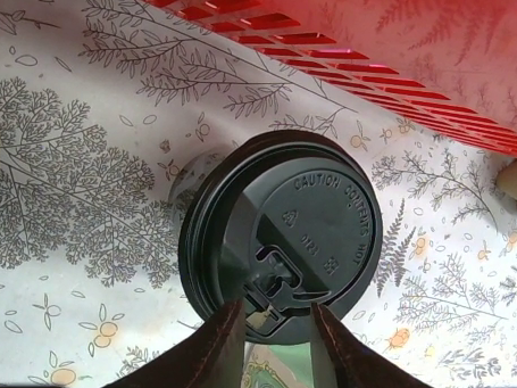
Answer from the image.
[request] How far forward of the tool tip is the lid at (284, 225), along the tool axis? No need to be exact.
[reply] Roughly 34 millimetres
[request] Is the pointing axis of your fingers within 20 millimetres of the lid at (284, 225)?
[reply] Yes
